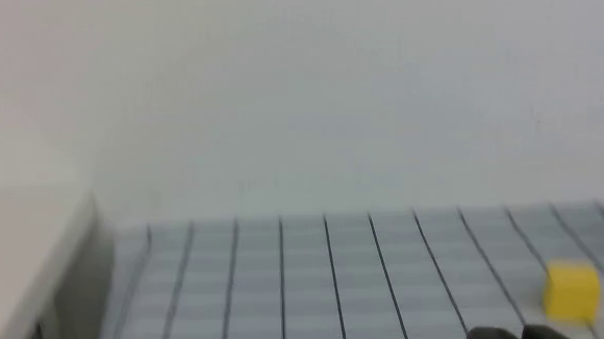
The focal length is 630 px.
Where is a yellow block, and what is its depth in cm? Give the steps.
Pixel: (573, 284)
Opposite edges: (569, 319), (575, 262)
Apparent size = √((575 - 569)² + (319 - 262)²) = 57 px
Physical size ≈ 5.0 cm
Depth = focal length · physical size / apparent size = 630 · 5.0 / 57 = 55.3 cm
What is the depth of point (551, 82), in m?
0.68
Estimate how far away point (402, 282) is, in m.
0.61
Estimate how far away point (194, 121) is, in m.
0.69
